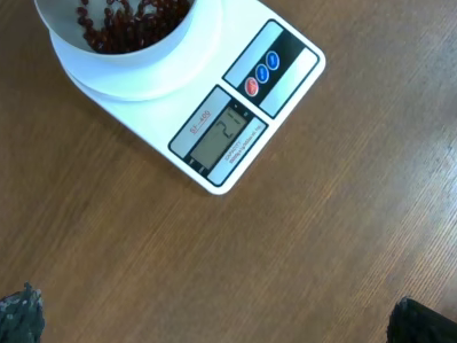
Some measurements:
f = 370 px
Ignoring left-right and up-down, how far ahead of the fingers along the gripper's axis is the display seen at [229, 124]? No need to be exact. about 23 centimetres
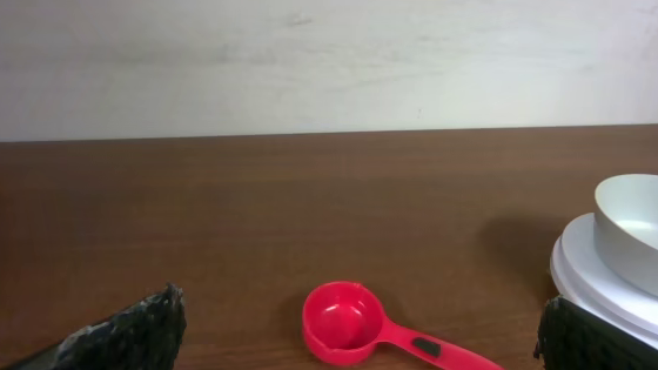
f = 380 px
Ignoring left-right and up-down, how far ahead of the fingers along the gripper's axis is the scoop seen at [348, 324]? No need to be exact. about 14 centimetres
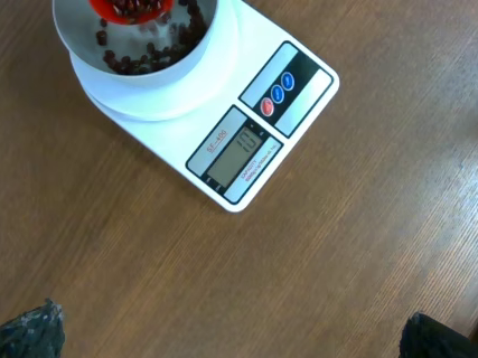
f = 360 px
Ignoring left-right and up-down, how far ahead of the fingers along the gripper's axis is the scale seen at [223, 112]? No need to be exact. about 24 centimetres
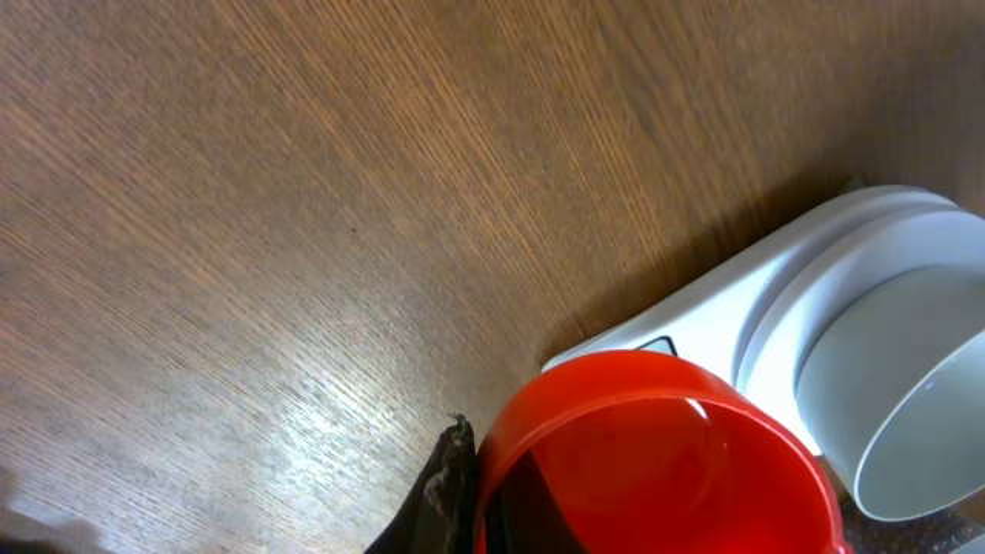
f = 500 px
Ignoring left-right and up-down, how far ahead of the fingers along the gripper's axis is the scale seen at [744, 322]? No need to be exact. about 13 centimetres
